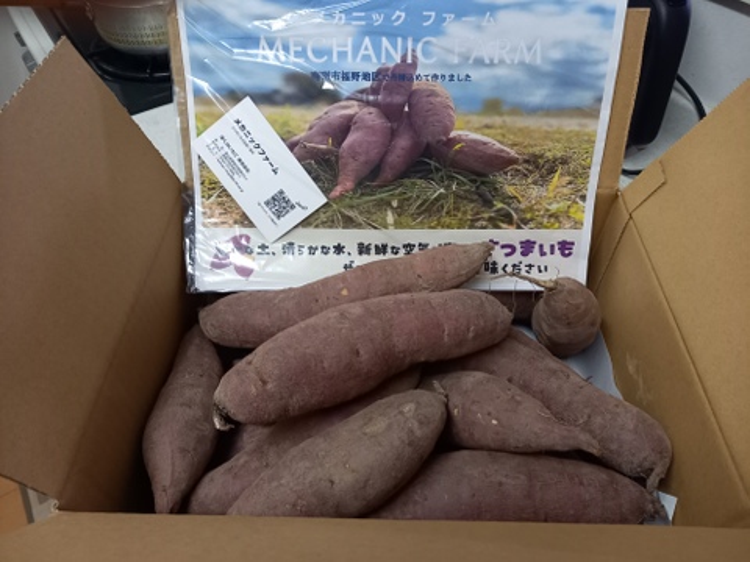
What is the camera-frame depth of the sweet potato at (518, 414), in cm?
32.2
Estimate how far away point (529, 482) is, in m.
0.294
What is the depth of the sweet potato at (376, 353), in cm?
32.4
